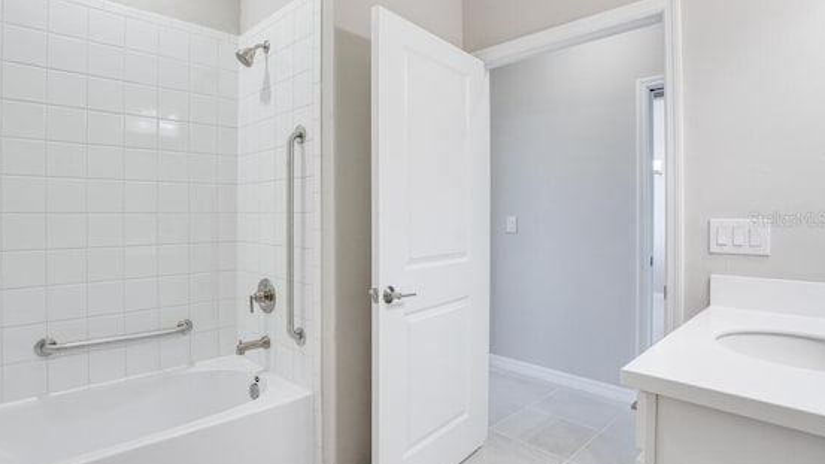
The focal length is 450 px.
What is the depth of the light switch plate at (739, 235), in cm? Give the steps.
Endpoints: (708, 234), (771, 237)
True size ≈ 21.5 cm
Size in pixels = √((771 - 708)² + (237 - 234)²) = 63 px
Depth = focal length · true size / size in pixels = 450 · 21.5 / 63 = 153.6 cm
